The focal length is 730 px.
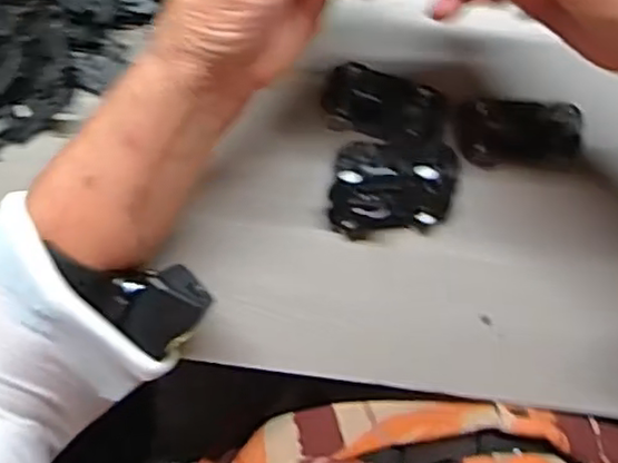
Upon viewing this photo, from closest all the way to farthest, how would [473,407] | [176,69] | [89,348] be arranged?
[176,69] < [89,348] < [473,407]

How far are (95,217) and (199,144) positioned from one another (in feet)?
0.190

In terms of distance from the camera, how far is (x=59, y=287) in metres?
0.320

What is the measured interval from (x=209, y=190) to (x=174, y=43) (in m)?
0.103

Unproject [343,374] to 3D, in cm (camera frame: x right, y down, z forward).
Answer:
(1.8, 7.6, 39.5)

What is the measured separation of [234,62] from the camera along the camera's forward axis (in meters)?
0.306

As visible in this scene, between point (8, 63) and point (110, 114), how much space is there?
0.114 m

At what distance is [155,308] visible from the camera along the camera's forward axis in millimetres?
350

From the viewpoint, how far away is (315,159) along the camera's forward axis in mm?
396

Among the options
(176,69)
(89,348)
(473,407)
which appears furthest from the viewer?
(473,407)

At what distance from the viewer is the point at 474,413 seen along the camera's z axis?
379mm

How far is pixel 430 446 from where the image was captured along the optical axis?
1.239 feet

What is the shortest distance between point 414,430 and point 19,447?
0.194 meters

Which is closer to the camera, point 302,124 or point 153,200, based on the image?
point 153,200

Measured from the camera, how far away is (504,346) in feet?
1.282

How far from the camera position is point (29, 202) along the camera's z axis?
332 millimetres

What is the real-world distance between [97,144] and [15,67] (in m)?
0.112

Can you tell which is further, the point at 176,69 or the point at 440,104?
the point at 440,104

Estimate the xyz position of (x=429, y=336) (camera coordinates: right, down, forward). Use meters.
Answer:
(0.064, 0.056, 0.394)

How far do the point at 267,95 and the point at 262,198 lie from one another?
5.6cm

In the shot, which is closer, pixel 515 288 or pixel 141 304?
pixel 141 304

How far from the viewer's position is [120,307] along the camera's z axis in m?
0.348

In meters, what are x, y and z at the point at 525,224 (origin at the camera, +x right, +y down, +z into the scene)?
(0.114, -0.004, 0.392)
